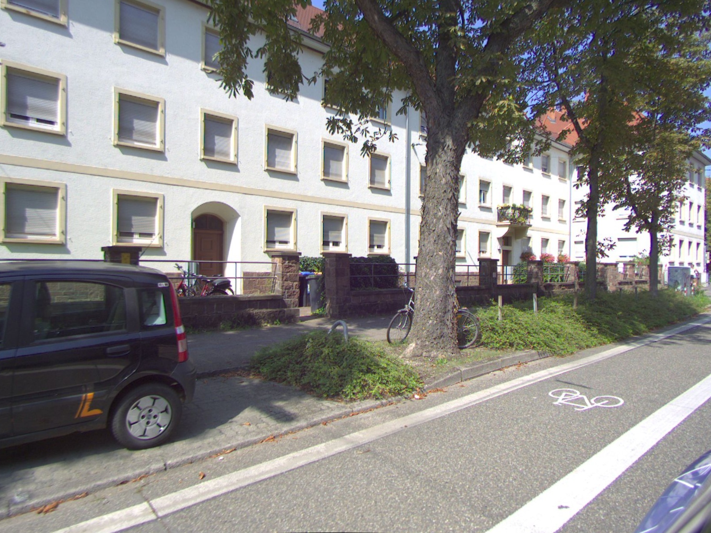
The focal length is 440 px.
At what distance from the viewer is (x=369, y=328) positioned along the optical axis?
9.69 meters

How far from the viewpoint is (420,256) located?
733 cm

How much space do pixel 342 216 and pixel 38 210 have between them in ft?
36.6

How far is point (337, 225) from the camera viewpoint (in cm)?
1922

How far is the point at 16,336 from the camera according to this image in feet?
10.2

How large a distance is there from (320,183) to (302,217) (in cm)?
168

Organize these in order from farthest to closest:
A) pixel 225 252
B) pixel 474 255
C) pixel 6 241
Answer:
pixel 474 255, pixel 225 252, pixel 6 241

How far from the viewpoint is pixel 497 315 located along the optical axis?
27.1ft

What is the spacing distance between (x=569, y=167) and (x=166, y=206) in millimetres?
30936

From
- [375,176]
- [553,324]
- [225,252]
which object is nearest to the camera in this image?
[553,324]

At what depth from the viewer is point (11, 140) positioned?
446 inches

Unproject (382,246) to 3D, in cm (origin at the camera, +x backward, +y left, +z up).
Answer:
(-2145, -127, 93)

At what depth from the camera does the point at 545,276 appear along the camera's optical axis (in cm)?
2313

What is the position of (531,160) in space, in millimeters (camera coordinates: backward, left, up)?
(-30859, -12025, 7017)

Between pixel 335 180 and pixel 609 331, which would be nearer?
pixel 609 331

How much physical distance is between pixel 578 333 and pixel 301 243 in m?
11.3

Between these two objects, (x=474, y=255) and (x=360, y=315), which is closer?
(x=360, y=315)

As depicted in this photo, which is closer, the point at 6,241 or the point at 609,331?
the point at 609,331

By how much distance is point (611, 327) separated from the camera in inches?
394

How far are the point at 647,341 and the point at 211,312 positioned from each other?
350 inches

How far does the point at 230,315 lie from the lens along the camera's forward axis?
359 inches

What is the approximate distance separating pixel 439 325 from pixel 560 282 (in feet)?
48.0

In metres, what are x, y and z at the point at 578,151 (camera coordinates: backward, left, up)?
(-13.94, -6.86, 3.42)
